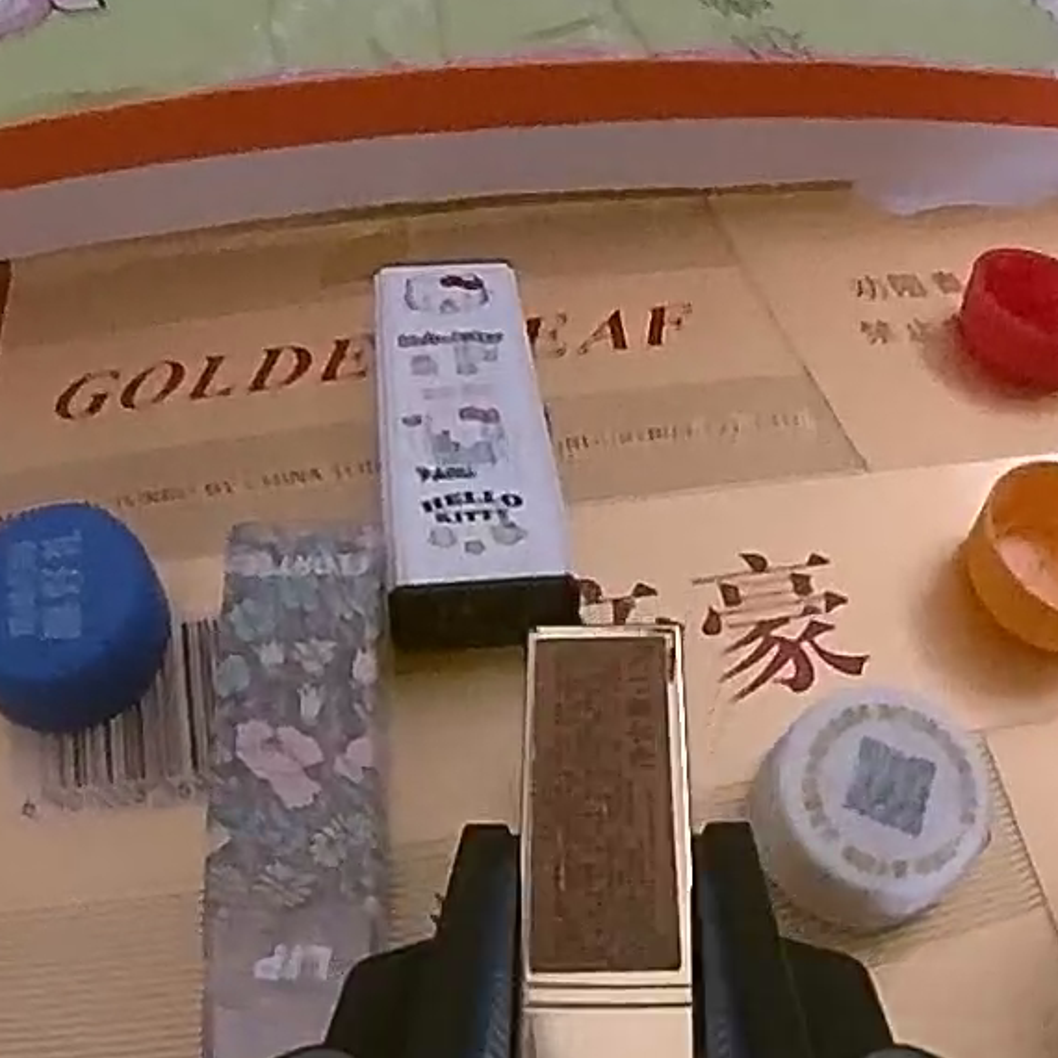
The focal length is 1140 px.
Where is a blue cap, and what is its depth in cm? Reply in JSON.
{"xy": [64, 619], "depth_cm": 13.2}
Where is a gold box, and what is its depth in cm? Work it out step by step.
Location: (609, 988)
Opposite edges: (524, 889), (689, 889)
Size in the image = 689 - 524 = 165 px
True size: about 1.6 cm
Depth = focal length * true size / size in the image = 1140 * 1.6 / 165 = 11.1 cm
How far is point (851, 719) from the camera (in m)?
0.140
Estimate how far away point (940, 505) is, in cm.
18.0
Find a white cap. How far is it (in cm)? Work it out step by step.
Location: (878, 795)
Opposite edges: (789, 728), (949, 889)
Size in the image = sqrt((949 - 789)^2 + (889 - 728)^2) = 227 px
True size: about 2.8 cm
Depth = focal length * true size / size in the image = 1140 * 2.8 / 227 = 14.1 cm
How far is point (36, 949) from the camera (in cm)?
12.2
